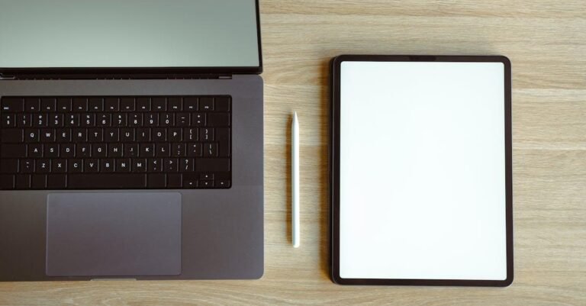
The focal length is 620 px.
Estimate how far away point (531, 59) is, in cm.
78.6
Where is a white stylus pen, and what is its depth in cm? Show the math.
Pixel: (295, 178)
Opposite edges: (295, 111), (295, 246)
Apparent size = 246 - 111 = 135 px
Actual size ≈ 16.5 cm
Distance = focal length · actual size / apparent size = 620 · 16.5 / 135 = 75.8 cm
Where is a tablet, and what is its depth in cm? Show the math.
Pixel: (421, 172)
Opposite edges: (419, 57), (423, 284)
Apparent size = √((423 - 419)² + (284 - 57)²) = 227 px
Actual size ≈ 27.8 cm
Distance = focal length · actual size / apparent size = 620 · 27.8 / 227 = 75.9 cm
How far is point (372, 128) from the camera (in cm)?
75.9
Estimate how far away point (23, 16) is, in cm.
75.1
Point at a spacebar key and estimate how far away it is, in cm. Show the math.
Pixel: (106, 181)
Opposite edges: (67, 181), (146, 181)
Apparent size = 146 - 67 = 79 px
Actual size ≈ 9.4 cm
Distance = focal length · actual size / apparent size = 620 · 9.4 / 79 = 73.8 cm
